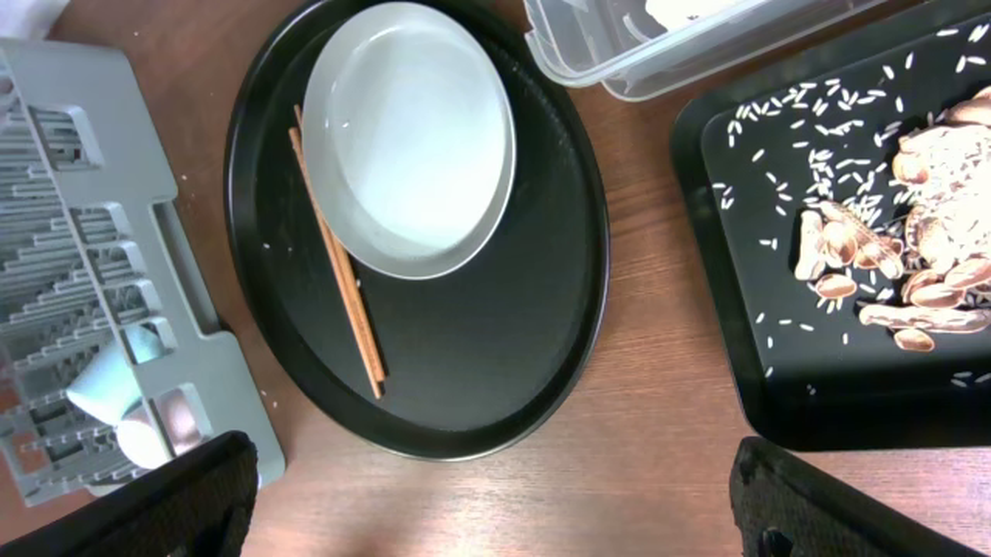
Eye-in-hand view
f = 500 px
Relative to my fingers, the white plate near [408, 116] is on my left.
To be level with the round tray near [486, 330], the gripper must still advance 25 centimeters.
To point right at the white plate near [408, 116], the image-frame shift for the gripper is up.
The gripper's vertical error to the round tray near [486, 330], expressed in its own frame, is 12 centimeters down.
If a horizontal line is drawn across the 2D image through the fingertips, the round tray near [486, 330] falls above it.
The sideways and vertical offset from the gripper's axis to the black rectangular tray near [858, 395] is 20 centimeters right and 10 centimeters down.
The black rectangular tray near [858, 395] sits 26 centimeters from the gripper's fingertips.
